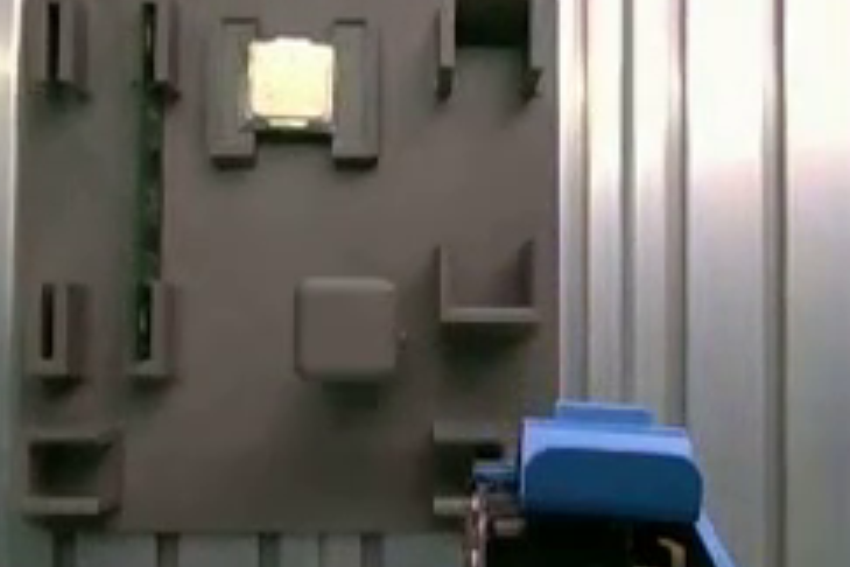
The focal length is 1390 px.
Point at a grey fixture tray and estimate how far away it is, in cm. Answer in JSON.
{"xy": [288, 250], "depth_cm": 53.6}
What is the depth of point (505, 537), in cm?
13.2
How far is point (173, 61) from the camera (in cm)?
52.4
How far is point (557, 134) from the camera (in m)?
0.54
